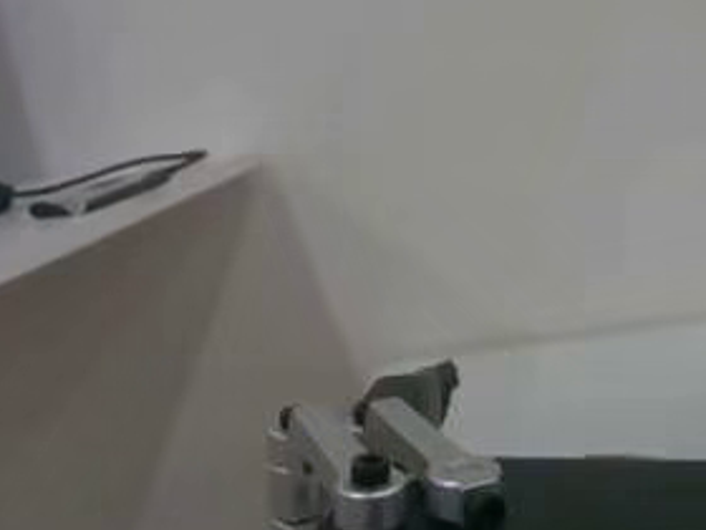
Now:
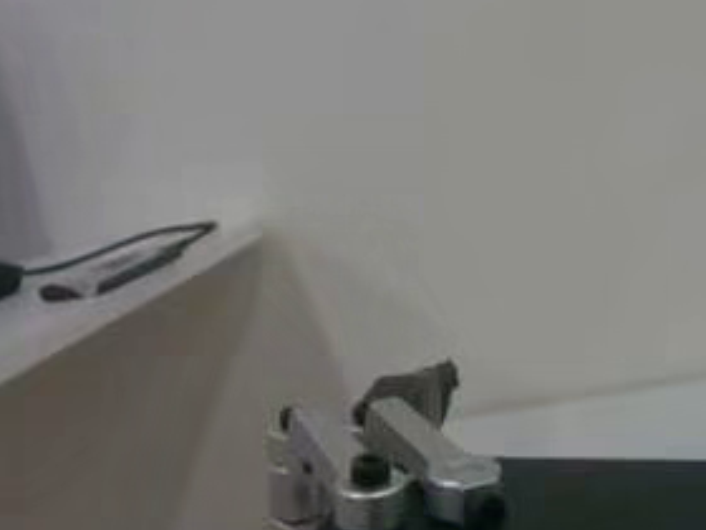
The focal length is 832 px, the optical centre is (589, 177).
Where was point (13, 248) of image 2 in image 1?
[4, 168]
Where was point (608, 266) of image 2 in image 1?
[594, 209]
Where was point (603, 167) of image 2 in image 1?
[593, 111]
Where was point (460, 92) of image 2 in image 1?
[452, 30]
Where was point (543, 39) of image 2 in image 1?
out of view
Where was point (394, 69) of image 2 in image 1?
[387, 5]
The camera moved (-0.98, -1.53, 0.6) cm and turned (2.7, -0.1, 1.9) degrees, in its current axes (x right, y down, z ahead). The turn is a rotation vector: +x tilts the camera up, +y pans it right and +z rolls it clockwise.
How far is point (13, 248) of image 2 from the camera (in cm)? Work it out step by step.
Same point in image 1: (4, 168)
Lens distortion: too large to triangulate
Estimated depth ≈ 74.6 cm
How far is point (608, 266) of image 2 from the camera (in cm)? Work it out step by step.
Same point in image 1: (594, 209)
Lens distortion: small
With the camera's turn undone = (594, 209) rotated by (-2.7, 0.1, -1.9) degrees = (597, 248)
Parallax in y = 248 − 266 = -18 px
Pixels from centre = 248 − 177 = 71 px
Depth = (focal length × move down − pixels from centre × move ahead) / parallax = (832 × (-1.53) − 71 × 0.6) / (-18) = (-1272.96 − 42.6) / (-18) = -1315.56 / (-18) = 73.1 cm
